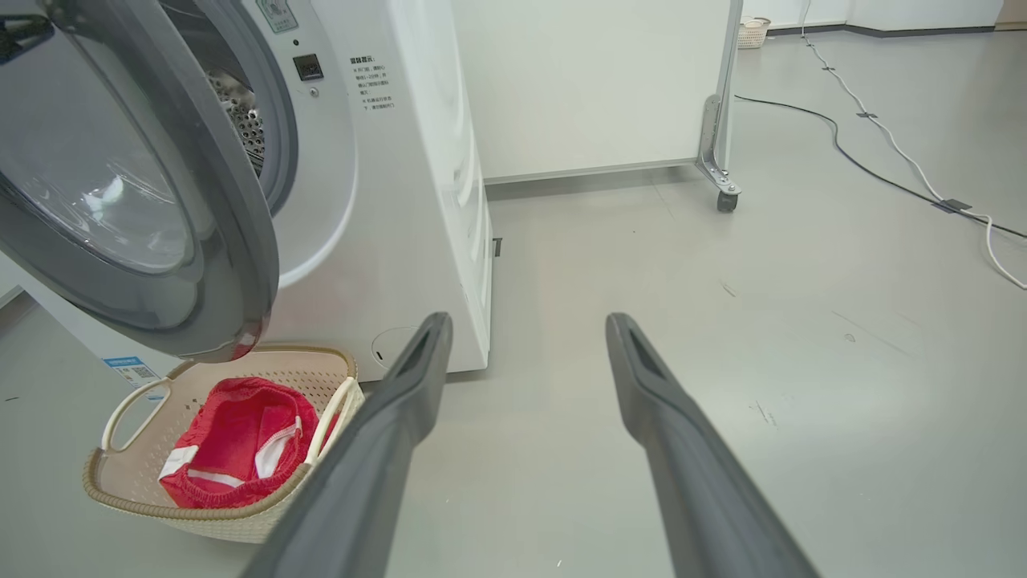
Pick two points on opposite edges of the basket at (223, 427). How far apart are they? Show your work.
Real size ≈ 22.8 cm
Endpoints: (158, 519), (281, 347)
Size in pixels = √((281 - 158)² + (519 - 347)²) = 211 px
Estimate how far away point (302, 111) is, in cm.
37.3
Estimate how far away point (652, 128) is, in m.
0.961
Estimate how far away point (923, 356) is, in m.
0.553
